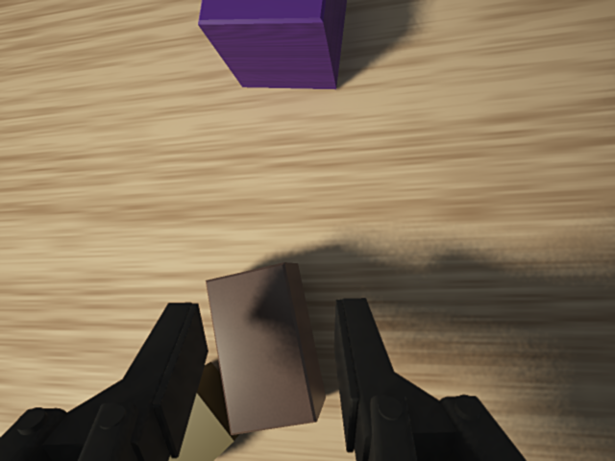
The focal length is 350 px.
Quick one: the cube seen at 277,40 nearer the lens than the surface at 172,130? Answer yes or no.

Yes

Camera distance of the block seen at 265,349? Roughly is fine.

Roughly 121 millimeters.

From the camera's point of view, is the surface at 27,4 more than 400 millimeters away? Answer yes or no.

No

More than 320 millimeters between the camera and the surface at 308,339? Answer yes or no.

No

